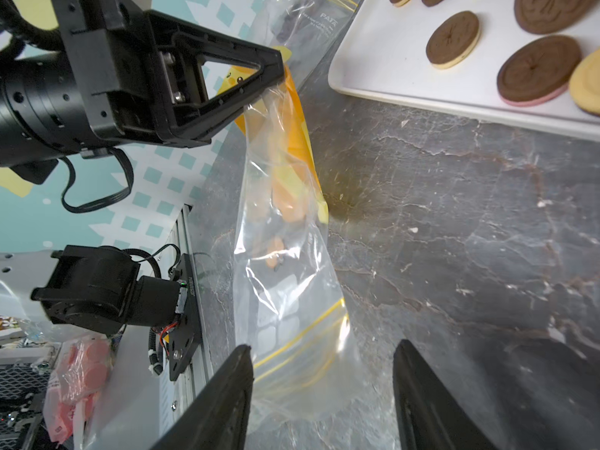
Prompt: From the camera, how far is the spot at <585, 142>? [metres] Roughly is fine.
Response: 0.09m

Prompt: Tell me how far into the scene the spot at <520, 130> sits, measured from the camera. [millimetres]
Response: 115mm

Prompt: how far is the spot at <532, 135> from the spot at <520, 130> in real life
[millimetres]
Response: 6mm

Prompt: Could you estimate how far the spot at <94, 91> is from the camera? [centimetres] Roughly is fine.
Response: 14cm

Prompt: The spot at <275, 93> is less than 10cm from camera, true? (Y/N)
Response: N

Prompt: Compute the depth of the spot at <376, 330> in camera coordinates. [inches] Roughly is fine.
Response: 6in

